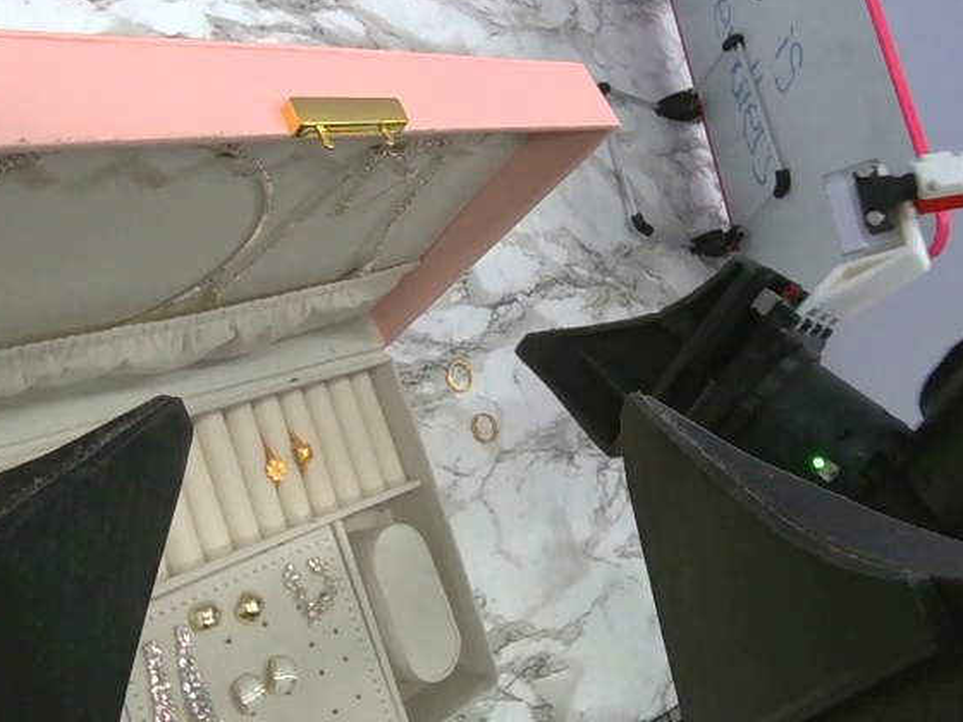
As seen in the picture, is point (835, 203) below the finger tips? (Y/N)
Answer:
N.
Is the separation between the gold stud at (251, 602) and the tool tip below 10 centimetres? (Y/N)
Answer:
N.
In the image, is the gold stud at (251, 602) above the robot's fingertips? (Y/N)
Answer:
N.
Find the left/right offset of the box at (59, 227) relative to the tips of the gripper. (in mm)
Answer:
Left: 90 millimetres.
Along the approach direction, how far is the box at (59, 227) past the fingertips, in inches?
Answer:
Approx. 2.3 inches.
